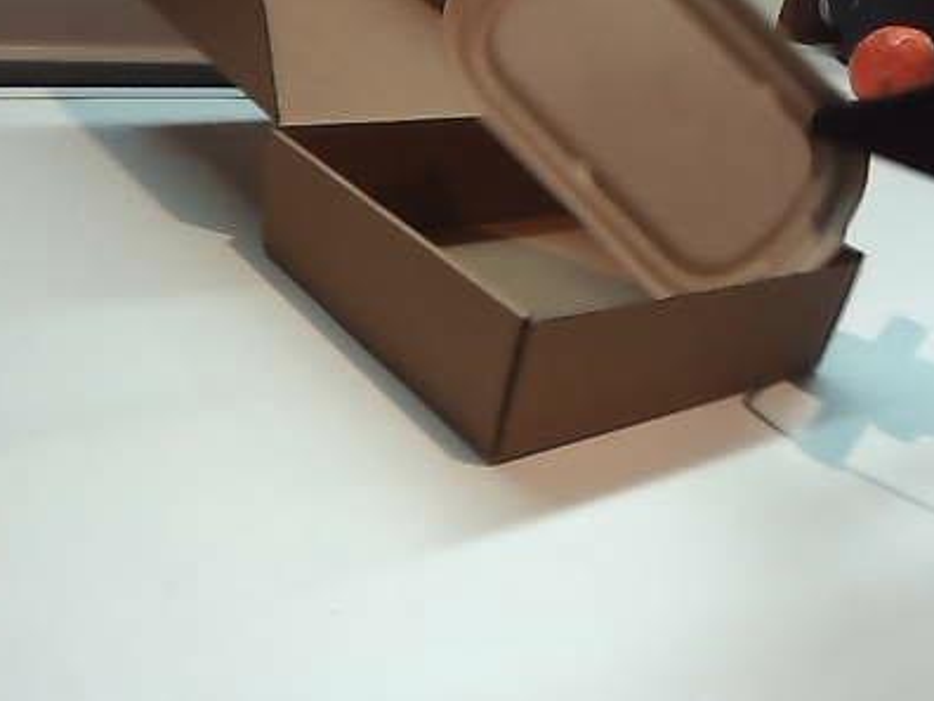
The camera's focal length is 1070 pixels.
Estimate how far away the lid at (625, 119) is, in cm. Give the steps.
Real size ≈ 11.7 cm
Opposite edges: (550, 185), (751, 10)
Size in the image = √((751 − 550)² + (185 − 10)²) = 267 px
Distance from the camera = focal length × real size ÷ size in the image = 1070 × 11.7 ÷ 267 = 46.9 cm
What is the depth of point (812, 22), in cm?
121.9
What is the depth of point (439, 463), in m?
0.40
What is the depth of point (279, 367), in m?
0.43
